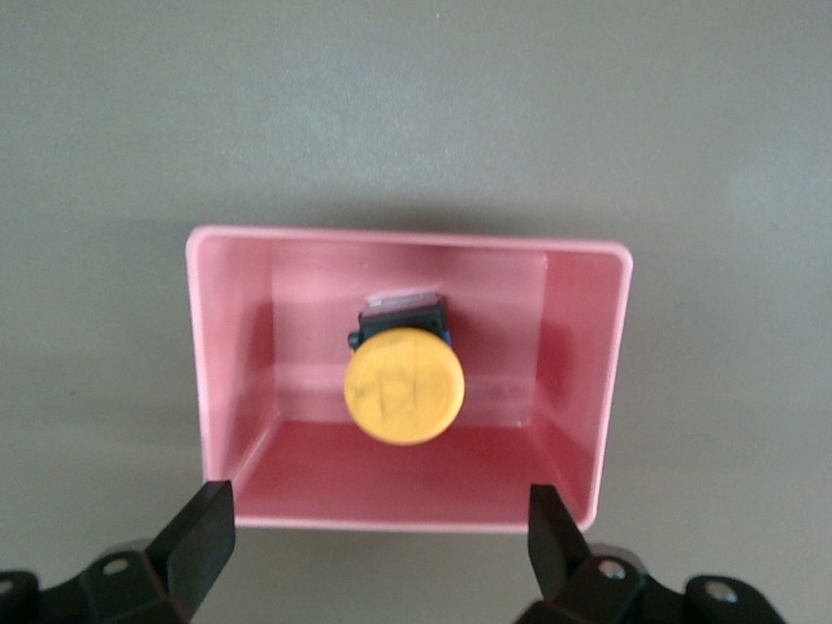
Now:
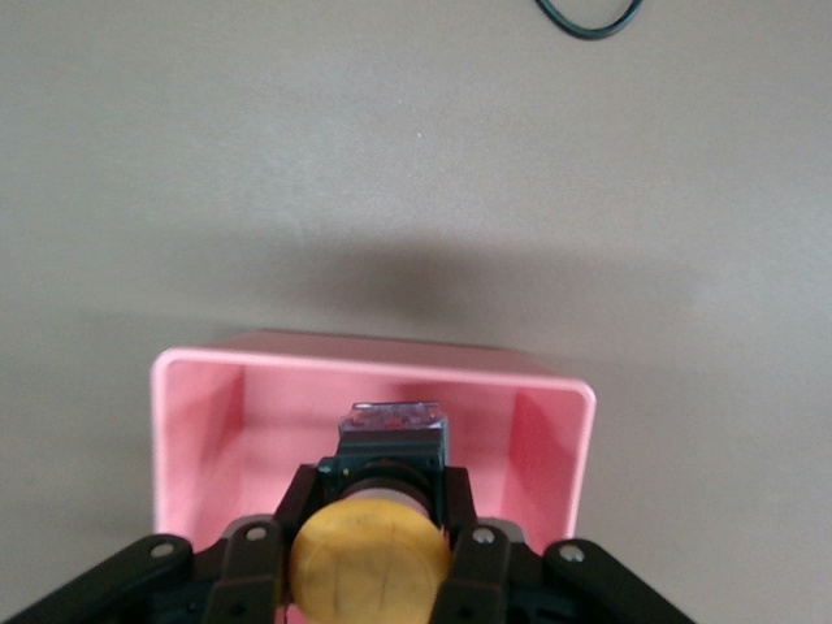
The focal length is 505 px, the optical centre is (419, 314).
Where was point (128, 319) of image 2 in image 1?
[152, 226]
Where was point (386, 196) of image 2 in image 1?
[406, 84]
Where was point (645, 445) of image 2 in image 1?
[676, 335]
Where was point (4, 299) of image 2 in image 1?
[29, 211]
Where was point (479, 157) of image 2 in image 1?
[500, 37]
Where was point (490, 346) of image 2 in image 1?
[517, 238]
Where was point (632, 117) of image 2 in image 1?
out of view
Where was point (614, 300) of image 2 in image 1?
[643, 186]
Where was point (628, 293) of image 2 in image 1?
[658, 177]
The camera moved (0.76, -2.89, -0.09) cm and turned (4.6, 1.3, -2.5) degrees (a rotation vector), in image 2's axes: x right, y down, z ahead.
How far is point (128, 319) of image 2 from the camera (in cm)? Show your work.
Same point in image 1: (152, 226)
Lens distortion: small
Corrected for the turn = (152, 226) rotated by (-4.6, -1.3, 2.5) degrees = (144, 255)
Parallax in y = 255 - 319 = -64 px
Pixels from centre = 255 - 314 = -59 px
Depth = (focal length * move down - pixels from centre * move ahead) / parallax = (505 * (-2.89) - (-59) * (-0.09)) / (-64) = (-1459.45 - 5.31) / (-64) = -1464.76 / (-64) = 22.9 cm
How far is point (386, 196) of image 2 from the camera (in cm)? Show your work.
Same point in image 1: (406, 84)
Lens distortion: small
Corrected for the turn = (406, 84) rotated by (-4.6, -1.3, 2.5) degrees = (404, 131)
Parallax in y = 131 - 196 = -65 px
Pixels from centre = 131 - 314 = -183 px
Depth = (focal length * move down - pixels from centre * move ahead) / parallax = (505 * (-2.89) - (-183) * (-0.09)) / (-65) = (-1459.45 - 16.47) / (-65) = -1475.92 / (-65) = 22.7 cm
